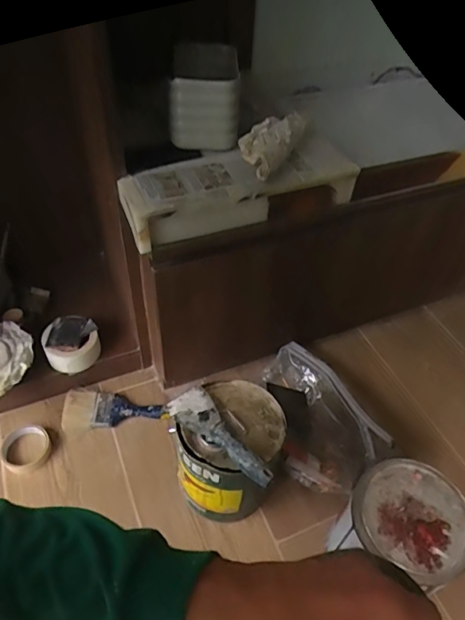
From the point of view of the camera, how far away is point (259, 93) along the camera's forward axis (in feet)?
3.63

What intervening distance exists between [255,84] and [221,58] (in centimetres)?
32.6

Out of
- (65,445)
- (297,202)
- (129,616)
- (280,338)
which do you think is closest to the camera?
(129,616)

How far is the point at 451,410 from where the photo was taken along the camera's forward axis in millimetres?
1014

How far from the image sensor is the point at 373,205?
0.83 m

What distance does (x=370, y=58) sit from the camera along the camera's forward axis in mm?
1087

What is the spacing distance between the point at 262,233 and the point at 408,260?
397mm

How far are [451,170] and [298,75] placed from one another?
427mm

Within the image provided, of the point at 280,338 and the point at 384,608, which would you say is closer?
the point at 384,608

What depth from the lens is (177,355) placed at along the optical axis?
0.94 m

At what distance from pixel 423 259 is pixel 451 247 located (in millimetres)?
78

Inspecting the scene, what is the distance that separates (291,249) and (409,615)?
25.91 inches

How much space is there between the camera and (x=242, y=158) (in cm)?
73.0

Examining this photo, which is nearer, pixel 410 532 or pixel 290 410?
pixel 410 532

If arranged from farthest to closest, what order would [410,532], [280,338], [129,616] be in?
[280,338]
[410,532]
[129,616]

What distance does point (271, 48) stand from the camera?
1.05 meters

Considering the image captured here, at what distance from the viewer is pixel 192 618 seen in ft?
0.76

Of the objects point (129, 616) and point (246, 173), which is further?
point (246, 173)

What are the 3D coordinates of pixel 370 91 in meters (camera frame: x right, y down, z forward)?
(0.324, -0.513, 1.092)

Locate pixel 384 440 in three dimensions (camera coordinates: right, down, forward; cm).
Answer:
(27.6, 23.7, 84.5)

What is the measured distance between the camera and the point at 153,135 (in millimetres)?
1001

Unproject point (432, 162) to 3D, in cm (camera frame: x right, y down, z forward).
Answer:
(34.8, -25.5, 80.7)

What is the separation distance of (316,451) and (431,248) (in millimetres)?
495
